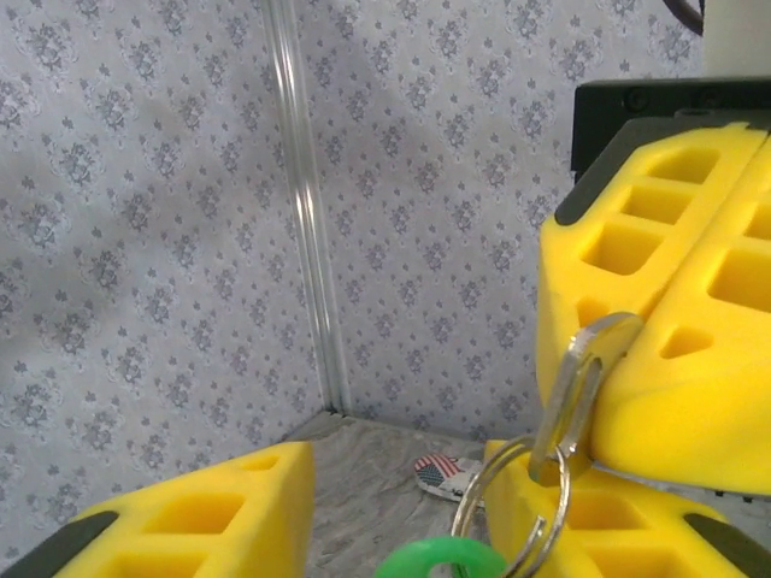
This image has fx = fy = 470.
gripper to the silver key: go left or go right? Right
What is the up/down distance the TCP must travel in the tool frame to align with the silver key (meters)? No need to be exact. Up by 0.03 m
